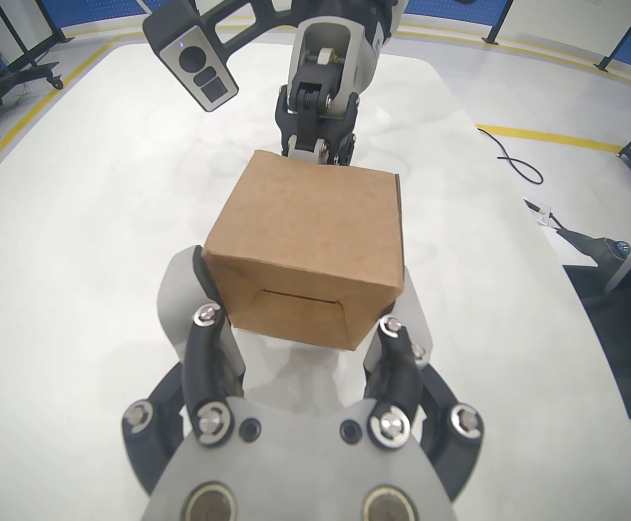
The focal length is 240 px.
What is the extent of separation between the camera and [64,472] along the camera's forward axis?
111mm

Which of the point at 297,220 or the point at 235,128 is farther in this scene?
the point at 235,128

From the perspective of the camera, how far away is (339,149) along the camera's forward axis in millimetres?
153

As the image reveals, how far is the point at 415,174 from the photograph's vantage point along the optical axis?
10.06 inches

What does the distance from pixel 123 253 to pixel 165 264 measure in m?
0.039

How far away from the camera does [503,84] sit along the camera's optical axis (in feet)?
5.590

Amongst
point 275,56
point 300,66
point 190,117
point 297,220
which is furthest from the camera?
point 275,56

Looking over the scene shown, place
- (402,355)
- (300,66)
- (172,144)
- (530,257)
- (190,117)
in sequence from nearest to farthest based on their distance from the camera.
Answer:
1. (402,355)
2. (300,66)
3. (530,257)
4. (172,144)
5. (190,117)

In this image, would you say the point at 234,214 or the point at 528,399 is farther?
the point at 528,399

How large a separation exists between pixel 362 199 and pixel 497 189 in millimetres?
243

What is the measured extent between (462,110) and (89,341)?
1.682 feet

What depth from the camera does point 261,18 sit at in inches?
6.35

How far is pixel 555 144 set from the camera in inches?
52.16

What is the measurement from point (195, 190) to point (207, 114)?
137 millimetres

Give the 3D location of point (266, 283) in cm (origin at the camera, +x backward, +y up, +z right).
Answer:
(-9.7, -0.8, -1.4)

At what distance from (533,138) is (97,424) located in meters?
2.164

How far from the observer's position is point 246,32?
0.165 metres

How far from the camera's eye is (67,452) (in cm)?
11.7

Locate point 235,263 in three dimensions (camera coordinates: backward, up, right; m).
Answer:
(-0.091, 0.000, -0.026)

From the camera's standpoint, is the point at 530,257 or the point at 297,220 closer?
the point at 297,220

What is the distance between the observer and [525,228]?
0.739 ft

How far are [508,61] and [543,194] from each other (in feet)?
6.256

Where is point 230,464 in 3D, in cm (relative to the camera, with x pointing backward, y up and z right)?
(-5.2, -4.5, -1.6)
